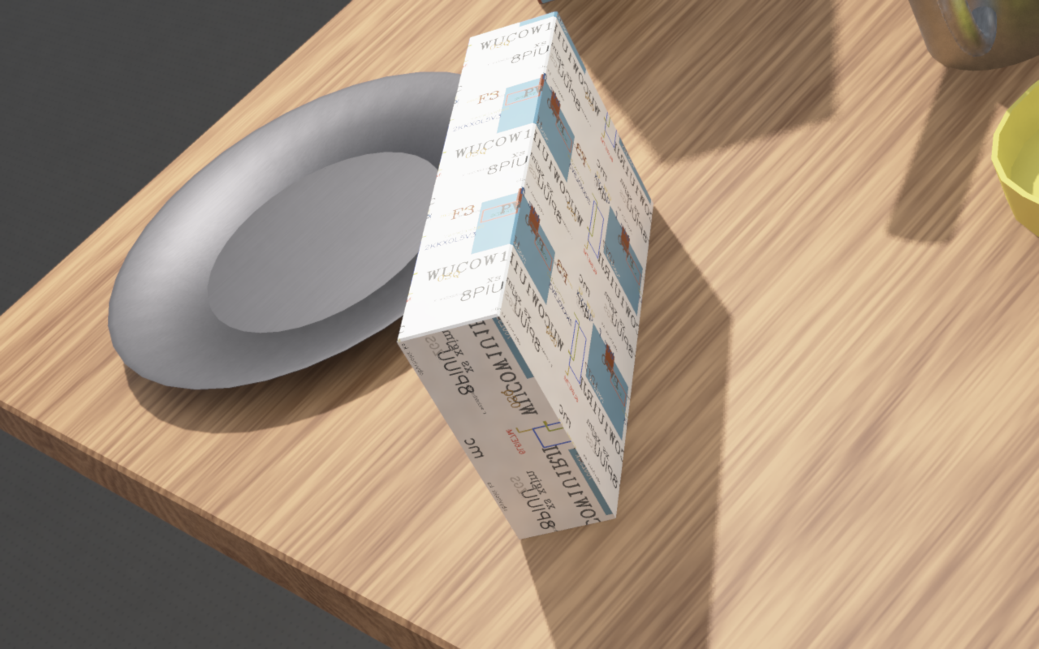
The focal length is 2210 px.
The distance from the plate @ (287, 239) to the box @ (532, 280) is 10.4 in.
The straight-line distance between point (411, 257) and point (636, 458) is 7.4 in.
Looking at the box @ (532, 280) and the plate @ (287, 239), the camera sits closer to the box.
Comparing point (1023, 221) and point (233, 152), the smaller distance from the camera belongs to point (1023, 221).
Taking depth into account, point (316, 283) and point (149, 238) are 4.3 in apart.
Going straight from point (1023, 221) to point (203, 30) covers 77.4 in.
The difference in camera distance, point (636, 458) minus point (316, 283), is -6.5 in.
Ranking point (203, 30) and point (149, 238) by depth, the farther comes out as point (203, 30).
